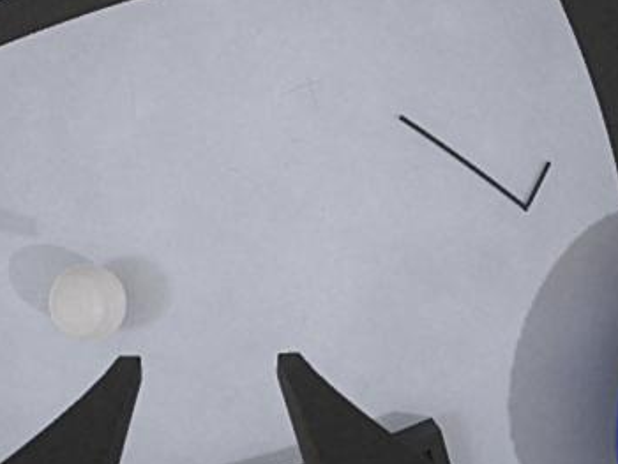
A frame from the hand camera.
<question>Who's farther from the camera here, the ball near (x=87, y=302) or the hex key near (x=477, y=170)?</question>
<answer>The hex key is further.</answer>
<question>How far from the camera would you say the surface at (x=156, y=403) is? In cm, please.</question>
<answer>Looks like 23 cm.</answer>
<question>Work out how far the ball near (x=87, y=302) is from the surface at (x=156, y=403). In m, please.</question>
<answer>The distance is about 0.07 m.</answer>
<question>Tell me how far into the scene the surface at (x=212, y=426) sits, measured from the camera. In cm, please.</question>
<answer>The depth is 23 cm.</answer>
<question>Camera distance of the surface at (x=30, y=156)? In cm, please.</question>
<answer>24 cm from the camera.</answer>
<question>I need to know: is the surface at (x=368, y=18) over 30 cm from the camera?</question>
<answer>No</answer>
